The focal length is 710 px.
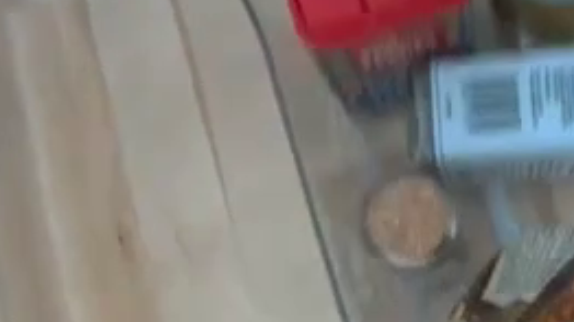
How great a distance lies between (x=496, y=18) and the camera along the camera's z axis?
0.302 meters

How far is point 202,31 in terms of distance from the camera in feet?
1.227

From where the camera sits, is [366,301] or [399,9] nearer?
[399,9]

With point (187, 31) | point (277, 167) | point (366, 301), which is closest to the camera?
point (366, 301)

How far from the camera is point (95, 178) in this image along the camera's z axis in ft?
1.206

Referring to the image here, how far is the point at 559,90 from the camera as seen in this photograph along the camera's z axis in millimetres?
263

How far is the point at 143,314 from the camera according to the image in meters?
0.340

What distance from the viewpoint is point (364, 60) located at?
11.06 inches

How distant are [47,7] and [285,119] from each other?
148mm

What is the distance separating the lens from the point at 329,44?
265mm

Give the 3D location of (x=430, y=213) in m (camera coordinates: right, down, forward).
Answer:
(0.053, 0.019, 0.255)

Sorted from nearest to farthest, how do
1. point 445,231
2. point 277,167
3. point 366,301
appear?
point 445,231
point 366,301
point 277,167

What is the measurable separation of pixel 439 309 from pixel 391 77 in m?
0.101

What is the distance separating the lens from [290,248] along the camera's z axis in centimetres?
32.8

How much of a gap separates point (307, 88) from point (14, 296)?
0.570ft

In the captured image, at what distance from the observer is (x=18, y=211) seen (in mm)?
375

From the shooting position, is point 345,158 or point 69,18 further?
point 69,18

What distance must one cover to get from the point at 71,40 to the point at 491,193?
23.0 cm

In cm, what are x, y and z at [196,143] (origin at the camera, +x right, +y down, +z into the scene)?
(-4.2, -0.8, 35.7)

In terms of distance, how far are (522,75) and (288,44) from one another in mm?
128

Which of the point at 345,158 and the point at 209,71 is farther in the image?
the point at 209,71

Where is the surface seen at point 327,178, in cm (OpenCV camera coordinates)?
(2.0, 0.8, 33.2)

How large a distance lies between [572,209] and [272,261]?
0.137 meters
